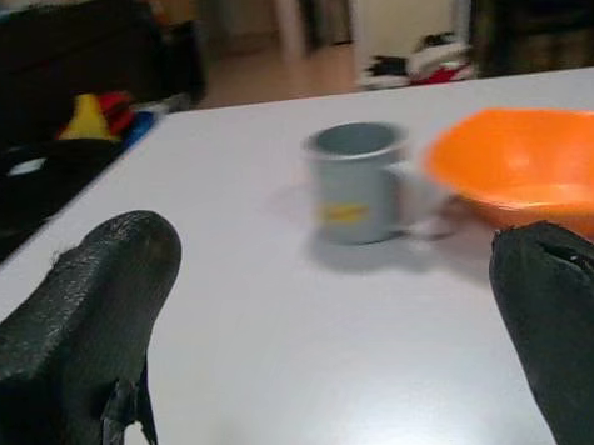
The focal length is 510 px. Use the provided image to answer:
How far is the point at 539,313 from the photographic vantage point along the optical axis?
0.08 metres

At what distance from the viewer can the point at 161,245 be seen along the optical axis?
0.09 metres

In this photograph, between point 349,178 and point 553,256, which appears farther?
point 349,178

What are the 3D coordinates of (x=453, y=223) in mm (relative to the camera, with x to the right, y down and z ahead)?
(126, 0, 414)

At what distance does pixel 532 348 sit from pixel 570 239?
0.02 m

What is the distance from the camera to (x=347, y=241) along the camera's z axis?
0.41 metres

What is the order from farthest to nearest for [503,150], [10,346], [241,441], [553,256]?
1. [503,150]
2. [241,441]
3. [553,256]
4. [10,346]

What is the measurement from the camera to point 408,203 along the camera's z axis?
44.7 cm

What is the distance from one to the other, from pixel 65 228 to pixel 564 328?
545 mm

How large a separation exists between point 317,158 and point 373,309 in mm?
119

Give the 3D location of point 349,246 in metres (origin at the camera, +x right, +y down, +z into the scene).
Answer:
(0.042, 0.019, 0.412)

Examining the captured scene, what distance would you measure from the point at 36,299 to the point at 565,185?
0.45m

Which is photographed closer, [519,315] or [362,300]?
[519,315]

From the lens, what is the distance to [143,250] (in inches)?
3.28

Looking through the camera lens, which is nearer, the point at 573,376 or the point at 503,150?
the point at 573,376

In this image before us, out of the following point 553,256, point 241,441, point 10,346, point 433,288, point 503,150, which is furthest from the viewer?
point 503,150

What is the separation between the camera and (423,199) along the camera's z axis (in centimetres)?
44.9

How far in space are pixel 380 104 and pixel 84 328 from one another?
754mm

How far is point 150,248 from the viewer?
0.09 meters

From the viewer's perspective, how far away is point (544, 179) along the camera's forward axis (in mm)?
443

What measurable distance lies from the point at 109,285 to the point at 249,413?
0.23 m

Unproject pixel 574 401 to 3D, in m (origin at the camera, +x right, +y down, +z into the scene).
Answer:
(0.041, 0.026, 0.076)

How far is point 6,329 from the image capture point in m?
0.06
